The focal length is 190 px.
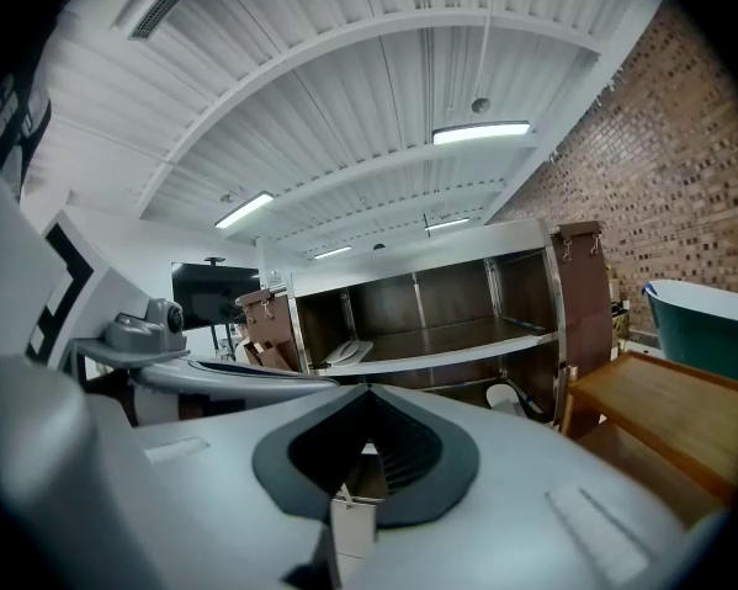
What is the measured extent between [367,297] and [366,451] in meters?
0.642

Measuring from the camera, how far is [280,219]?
11.033 feet

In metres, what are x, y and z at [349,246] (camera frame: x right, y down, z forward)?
(-0.554, -1.342, 5.075)

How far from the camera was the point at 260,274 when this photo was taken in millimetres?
3832

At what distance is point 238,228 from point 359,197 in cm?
236.5

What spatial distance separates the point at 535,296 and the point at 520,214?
3.608m

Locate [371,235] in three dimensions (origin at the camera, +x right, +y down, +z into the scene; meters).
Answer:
(0.063, -1.611, 4.912)

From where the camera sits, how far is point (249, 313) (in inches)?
23.61

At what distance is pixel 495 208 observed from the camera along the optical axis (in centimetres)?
362.7

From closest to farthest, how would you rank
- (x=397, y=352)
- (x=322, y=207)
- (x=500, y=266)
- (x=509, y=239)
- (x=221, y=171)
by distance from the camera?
1. (x=509, y=239)
2. (x=397, y=352)
3. (x=500, y=266)
4. (x=221, y=171)
5. (x=322, y=207)

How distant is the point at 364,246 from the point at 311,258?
5.476 ft

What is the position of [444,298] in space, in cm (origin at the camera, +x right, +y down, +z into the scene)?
(34.5, 1.7, 81.6)

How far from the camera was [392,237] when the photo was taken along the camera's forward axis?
16.347 feet

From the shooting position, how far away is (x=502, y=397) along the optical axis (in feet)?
1.796

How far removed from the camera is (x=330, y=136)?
5.639 ft

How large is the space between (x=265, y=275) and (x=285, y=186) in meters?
2.105

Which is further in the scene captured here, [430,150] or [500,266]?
[430,150]

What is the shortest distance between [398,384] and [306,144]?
2.537 meters

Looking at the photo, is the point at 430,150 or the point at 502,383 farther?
the point at 430,150

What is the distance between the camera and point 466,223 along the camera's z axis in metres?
4.607

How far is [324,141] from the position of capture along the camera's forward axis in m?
1.769

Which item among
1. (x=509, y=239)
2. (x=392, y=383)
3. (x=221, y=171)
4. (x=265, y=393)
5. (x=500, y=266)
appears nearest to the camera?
(x=265, y=393)

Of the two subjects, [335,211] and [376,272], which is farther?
[335,211]
